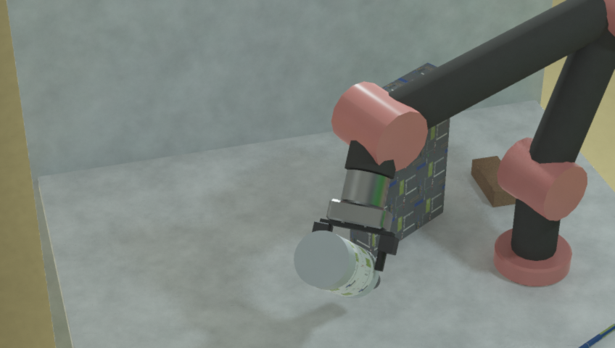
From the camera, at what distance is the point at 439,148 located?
7.118 feet

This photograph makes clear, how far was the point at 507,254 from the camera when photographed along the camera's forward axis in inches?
83.02

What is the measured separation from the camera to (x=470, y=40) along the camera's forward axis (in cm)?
246.5

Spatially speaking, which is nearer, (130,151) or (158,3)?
(158,3)

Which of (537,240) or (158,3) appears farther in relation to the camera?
(158,3)

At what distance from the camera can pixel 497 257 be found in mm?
2114

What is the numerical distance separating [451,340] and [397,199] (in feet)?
0.890

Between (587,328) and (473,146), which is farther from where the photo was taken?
(473,146)

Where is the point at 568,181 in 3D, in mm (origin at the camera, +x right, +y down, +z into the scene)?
(405, 12, 2003)

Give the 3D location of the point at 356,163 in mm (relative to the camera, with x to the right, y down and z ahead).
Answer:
(70, -15, 1844)

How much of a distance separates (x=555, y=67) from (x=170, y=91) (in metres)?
2.118

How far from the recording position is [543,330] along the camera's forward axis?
200.7cm

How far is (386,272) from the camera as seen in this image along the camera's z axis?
212.7cm

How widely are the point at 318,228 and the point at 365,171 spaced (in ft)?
0.352

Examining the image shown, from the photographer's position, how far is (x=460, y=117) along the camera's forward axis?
2.531 meters

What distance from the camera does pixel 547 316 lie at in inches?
80.09

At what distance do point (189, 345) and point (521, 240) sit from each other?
0.560m

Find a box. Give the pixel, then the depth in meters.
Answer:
(489,180), 2.289 meters
